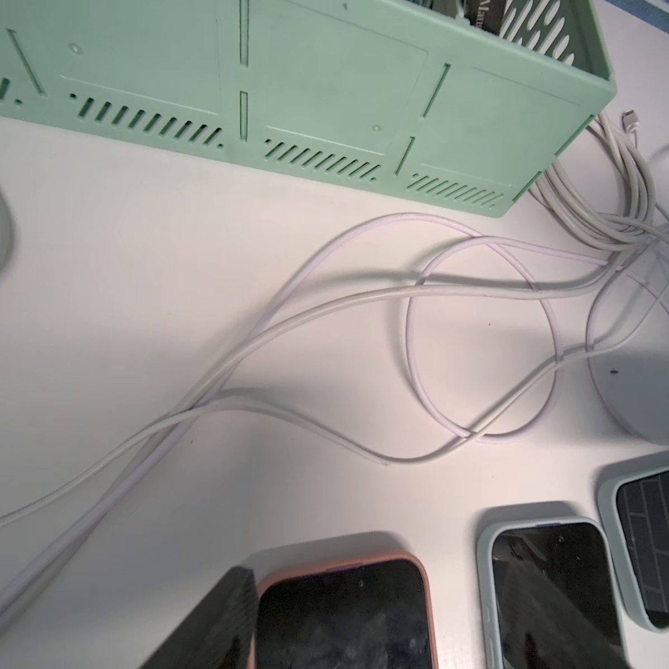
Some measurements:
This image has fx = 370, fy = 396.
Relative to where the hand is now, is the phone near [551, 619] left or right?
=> right
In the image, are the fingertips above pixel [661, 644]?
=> yes
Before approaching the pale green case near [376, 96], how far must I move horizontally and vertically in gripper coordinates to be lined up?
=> left 0.2 centimeters / up 10.9 centimeters
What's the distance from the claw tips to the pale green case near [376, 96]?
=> 17.3 centimeters
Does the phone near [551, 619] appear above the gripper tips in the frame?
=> no
